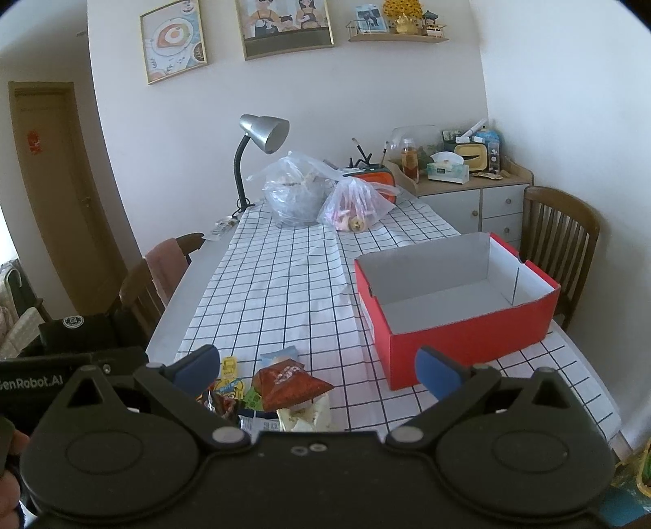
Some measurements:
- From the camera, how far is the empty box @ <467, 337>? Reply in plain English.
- That's 349 millimeters.
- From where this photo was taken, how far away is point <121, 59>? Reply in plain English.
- Close to 873 millimeters.
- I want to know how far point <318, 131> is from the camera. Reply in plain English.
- Approximately 1194 millimeters.
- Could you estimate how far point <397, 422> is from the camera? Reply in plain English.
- Its depth is about 345 millimeters.
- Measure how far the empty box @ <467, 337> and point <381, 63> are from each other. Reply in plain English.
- They're about 1241 millimeters apart.
